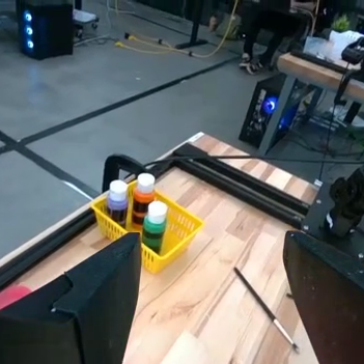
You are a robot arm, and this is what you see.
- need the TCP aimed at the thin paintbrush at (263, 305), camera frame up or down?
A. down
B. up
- A. down
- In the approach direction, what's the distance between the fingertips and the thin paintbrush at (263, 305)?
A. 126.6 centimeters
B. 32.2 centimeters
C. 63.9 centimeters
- B. 32.2 centimeters
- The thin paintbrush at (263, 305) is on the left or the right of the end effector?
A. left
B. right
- B. right
